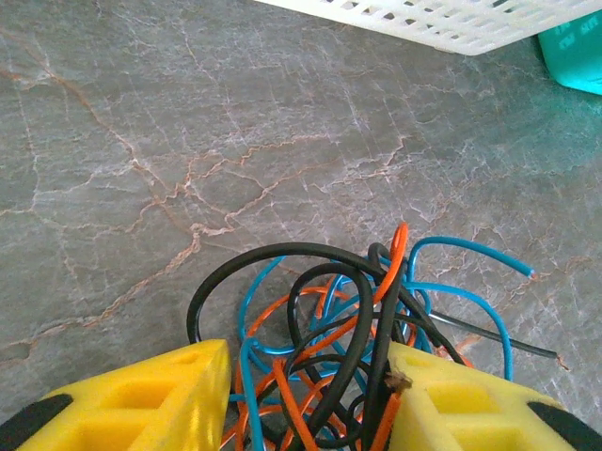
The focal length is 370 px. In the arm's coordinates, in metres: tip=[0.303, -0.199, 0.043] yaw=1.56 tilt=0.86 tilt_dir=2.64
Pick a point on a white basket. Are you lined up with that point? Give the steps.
White basket: at (468, 27)
Where the gripper would land, going straight down: (301, 363)
Error right in the image ≈ 0.086 m
Error up in the image ≈ 0.139 m
Image right, in the arm's axes = (cos(yaw), sin(yaw)) = (cos(1.56), sin(1.56)) = (0.011, 1.000)
Image up, in the arm's axes = (-sin(yaw), cos(yaw)) = (-1.000, 0.011)
Move = error right × image right + error up × image up = 0.086 × (0.011, 1.000) + 0.139 × (-1.000, 0.011) = (-0.138, 0.088) m
Goal = tip + move = (0.303, -0.199) + (-0.138, 0.088) = (0.165, -0.111) m
Length of the move = √((-0.138)² + 0.088²) = 0.164 m
Lined up (within 0.02 m)? 0.164 ≥ 0.02, so no
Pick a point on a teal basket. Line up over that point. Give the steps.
Teal basket: at (571, 46)
Where the gripper would land, going straight down: (301, 363)
Error right in the image ≈ 0.192 m
Error up in the image ≈ 0.176 m
Image right, in the arm's axes = (cos(yaw), sin(yaw)) = (cos(1.56), sin(1.56)) = (0.011, 1.000)
Image up, in the arm's axes = (-sin(yaw), cos(yaw)) = (-1.000, 0.011)
Move = error right × image right + error up × image up = 0.192 × (0.011, 1.000) + 0.176 × (-1.000, 0.011) = (-0.174, 0.194) m
Goal = tip + move = (0.303, -0.199) + (-0.174, 0.194) = (0.129, -0.005) m
Length of the move = √((-0.174)² + 0.194²) = 0.261 m
Lined up already (within 0.02 m)? 0.261 ≥ 0.02, so no
